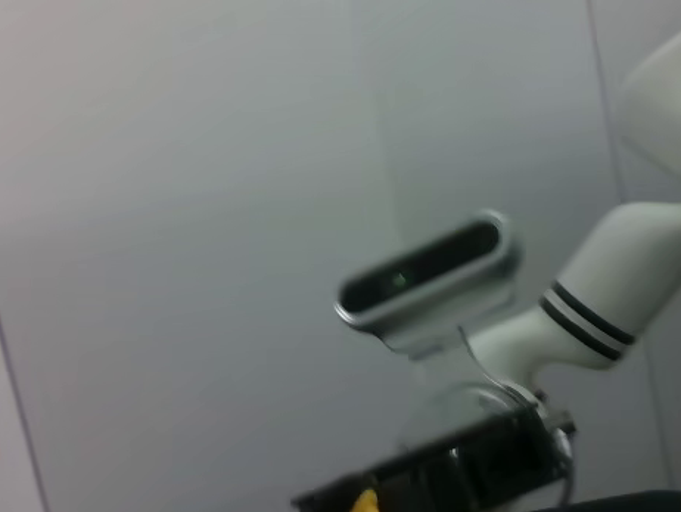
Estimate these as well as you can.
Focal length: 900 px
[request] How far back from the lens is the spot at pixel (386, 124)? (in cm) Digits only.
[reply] 86.5
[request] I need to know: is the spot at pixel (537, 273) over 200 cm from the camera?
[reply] no
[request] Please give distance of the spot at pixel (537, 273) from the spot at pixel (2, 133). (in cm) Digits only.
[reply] 53.1
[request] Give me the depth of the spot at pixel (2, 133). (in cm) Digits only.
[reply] 80.9
